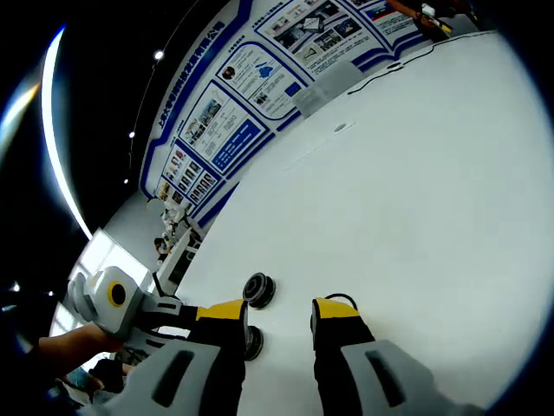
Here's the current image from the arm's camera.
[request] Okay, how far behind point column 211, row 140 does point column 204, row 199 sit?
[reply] ~91 cm
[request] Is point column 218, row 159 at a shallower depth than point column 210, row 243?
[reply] No
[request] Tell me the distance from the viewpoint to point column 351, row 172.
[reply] ~25 cm
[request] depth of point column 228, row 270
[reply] ~34 cm
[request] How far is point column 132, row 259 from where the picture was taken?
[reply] ~298 cm
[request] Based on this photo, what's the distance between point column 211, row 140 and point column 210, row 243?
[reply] ~230 cm
